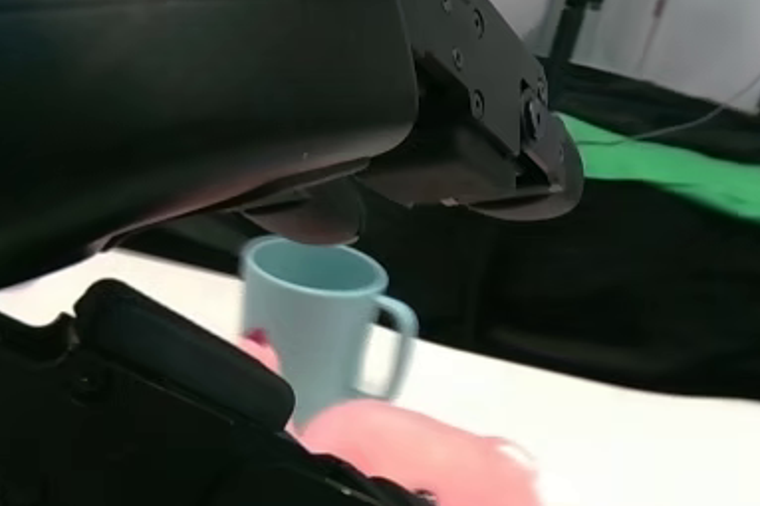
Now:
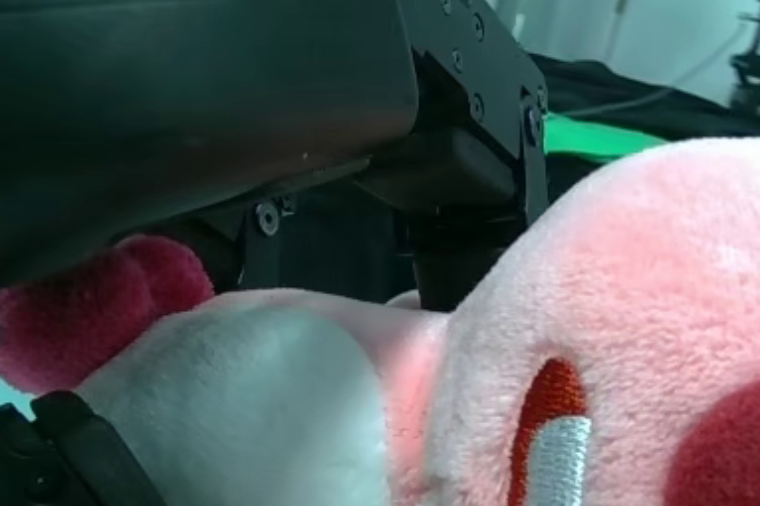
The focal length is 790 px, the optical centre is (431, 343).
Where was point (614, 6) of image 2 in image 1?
[650, 12]
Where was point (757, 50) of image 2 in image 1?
out of view
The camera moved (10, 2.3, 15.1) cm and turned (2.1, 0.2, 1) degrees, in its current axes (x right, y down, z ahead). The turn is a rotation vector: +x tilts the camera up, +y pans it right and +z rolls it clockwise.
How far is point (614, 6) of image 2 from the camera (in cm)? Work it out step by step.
Match in image 1: (650, 12)
Lens distortion: small
With the camera's turn undone = (650, 12) rotated by (-2.1, -0.2, -1) degrees = (638, 42)
Parallax in y = 42 - 6 = 36 px
Pixels from centre = 42 - 343 = -301 px
Depth = (focal length * move down - pixels from centre * move ahead) / parallax = (790 * 2.3 - (-301) * 15.1) / 36 = (1817 - (-4545.1)) / 36 = 6362.1 / 36 = 176.7 cm
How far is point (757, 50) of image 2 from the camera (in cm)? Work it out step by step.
Match in image 1: out of view, so can't triangulate
Estimated depth: about 108.6 cm
